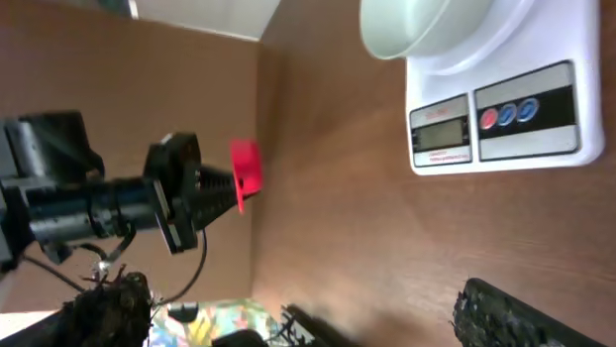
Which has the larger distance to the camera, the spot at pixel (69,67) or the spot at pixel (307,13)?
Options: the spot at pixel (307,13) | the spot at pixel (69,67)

the spot at pixel (69,67)

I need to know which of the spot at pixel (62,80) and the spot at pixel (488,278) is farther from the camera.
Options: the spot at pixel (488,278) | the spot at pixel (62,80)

the spot at pixel (62,80)

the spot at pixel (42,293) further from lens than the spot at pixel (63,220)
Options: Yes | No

Yes

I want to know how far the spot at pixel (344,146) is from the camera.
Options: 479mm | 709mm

479mm

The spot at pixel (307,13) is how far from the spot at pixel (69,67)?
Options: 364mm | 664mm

664mm

